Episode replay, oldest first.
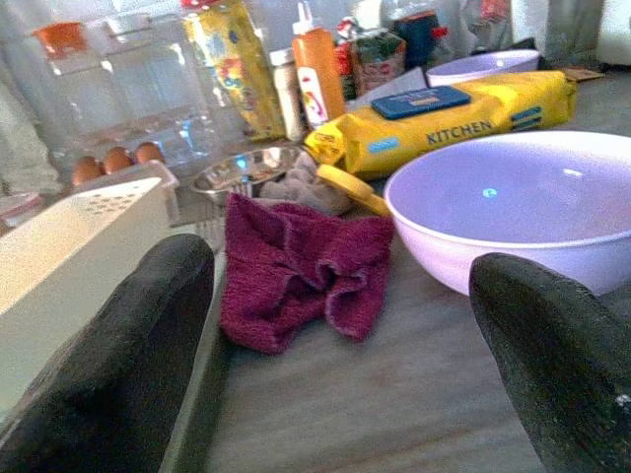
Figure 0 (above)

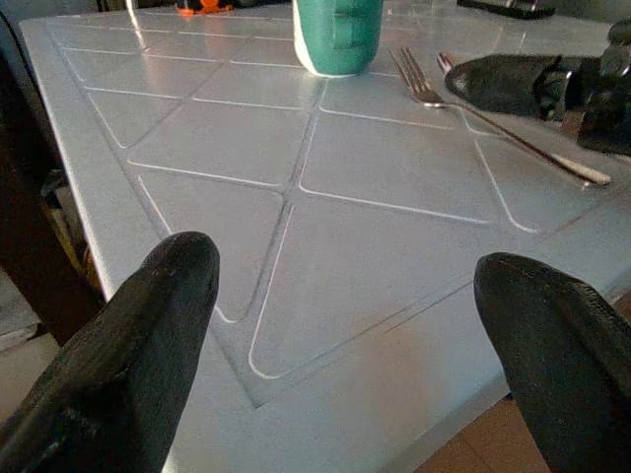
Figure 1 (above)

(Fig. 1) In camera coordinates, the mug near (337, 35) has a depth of 32 cm.
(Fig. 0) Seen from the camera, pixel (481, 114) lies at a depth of 37 cm.
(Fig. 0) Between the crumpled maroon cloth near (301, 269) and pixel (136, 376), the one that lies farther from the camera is the crumpled maroon cloth near (301, 269).
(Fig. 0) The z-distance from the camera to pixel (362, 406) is 18 cm.
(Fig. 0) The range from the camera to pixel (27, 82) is 65 cm.
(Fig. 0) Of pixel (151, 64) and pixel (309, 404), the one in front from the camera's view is pixel (309, 404).
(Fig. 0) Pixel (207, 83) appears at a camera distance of 61 cm.
